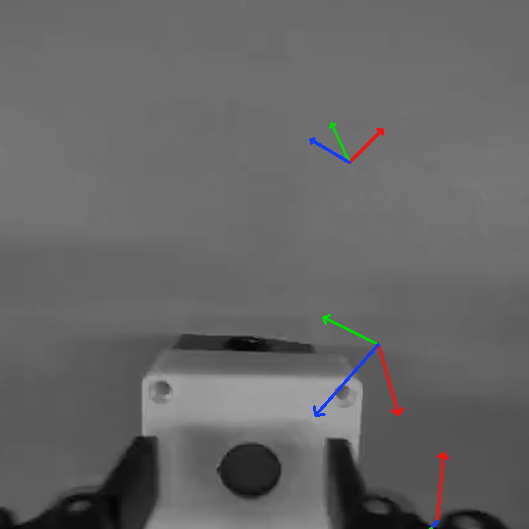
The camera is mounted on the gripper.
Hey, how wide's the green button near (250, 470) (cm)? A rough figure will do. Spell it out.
two centimetres

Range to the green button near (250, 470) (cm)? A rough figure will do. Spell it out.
seventeen centimetres

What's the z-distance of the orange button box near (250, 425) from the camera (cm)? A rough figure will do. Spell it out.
seventeen centimetres

